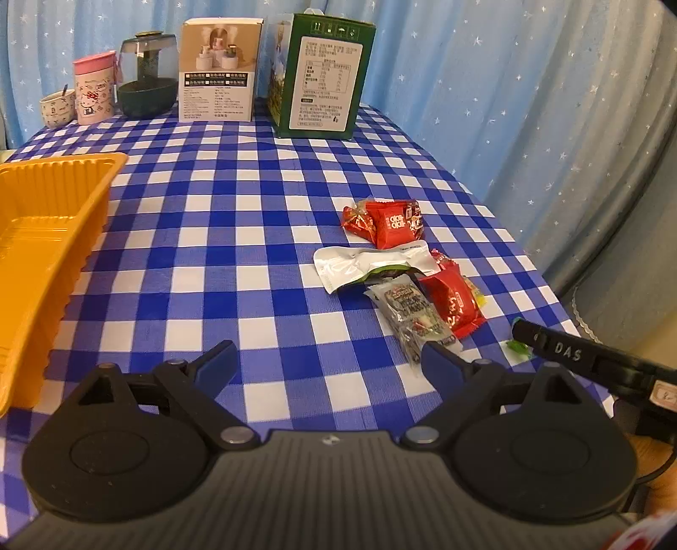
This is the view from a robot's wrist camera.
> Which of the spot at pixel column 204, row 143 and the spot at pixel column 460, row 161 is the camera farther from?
The spot at pixel column 460, row 161.
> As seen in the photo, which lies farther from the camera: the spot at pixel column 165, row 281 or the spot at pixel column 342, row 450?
The spot at pixel column 165, row 281.
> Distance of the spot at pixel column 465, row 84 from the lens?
27.1 in.
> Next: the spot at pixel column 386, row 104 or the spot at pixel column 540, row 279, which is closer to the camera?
The spot at pixel column 540, row 279.
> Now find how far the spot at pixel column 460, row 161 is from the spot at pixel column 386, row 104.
11.4 in.
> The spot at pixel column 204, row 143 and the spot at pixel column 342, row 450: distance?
18.3 in.
